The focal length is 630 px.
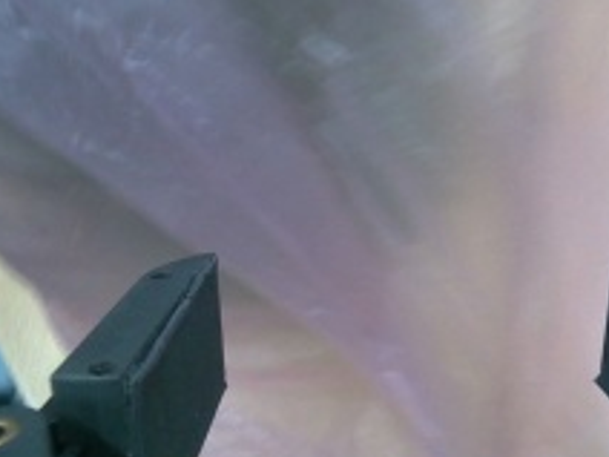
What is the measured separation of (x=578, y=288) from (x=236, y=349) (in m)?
0.12

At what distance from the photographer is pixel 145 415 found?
0.07m

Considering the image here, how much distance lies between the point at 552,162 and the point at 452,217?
52 mm

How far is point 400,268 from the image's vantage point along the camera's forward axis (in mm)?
224

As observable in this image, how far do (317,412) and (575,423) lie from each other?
82 mm

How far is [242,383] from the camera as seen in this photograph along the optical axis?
0.21m

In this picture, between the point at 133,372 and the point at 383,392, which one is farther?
the point at 383,392

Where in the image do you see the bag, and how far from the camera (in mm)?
[400,377], 202 mm

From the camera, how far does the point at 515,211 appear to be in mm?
232

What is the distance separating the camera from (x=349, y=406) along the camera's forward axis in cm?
20.0

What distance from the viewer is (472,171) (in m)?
0.24

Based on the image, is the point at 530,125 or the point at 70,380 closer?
the point at 70,380

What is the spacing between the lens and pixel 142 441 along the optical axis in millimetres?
70

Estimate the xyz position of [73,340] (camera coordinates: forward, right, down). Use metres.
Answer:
(0.234, -0.083, 0.041)

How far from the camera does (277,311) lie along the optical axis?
8.87 inches

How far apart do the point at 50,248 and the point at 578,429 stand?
203 mm

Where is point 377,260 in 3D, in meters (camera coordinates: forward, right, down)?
(0.226, 0.027, 0.012)

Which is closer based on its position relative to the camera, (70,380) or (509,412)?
(70,380)
